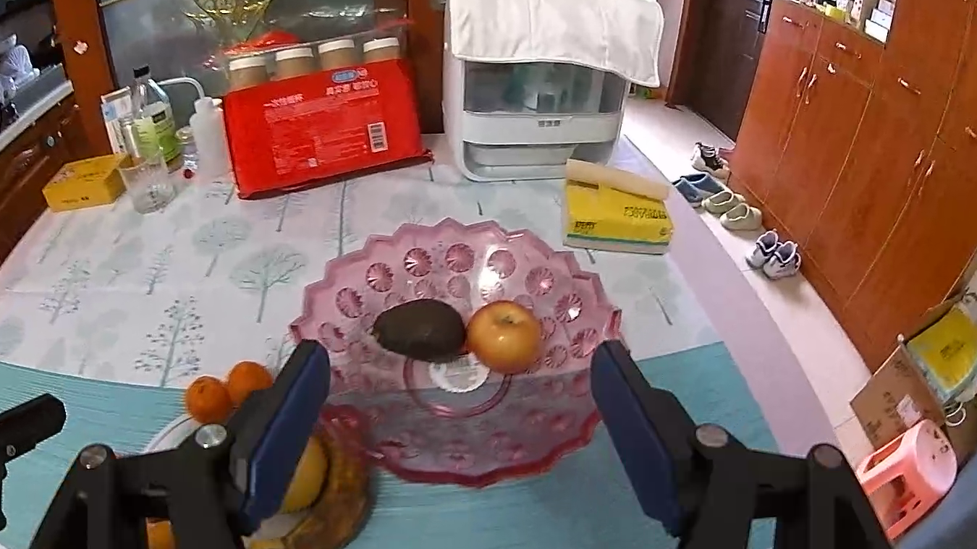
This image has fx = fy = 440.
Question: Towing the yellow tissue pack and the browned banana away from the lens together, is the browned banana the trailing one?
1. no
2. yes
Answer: 2

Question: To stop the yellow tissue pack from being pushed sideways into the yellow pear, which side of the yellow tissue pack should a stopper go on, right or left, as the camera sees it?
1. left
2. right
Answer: 1

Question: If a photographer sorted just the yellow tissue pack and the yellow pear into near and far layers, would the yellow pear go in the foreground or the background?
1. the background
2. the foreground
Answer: 2

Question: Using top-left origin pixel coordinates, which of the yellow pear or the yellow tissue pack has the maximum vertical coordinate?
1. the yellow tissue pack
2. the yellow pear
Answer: 2

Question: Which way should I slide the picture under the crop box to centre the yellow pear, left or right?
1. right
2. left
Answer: 1

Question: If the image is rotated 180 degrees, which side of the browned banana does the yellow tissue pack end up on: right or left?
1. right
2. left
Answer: 2

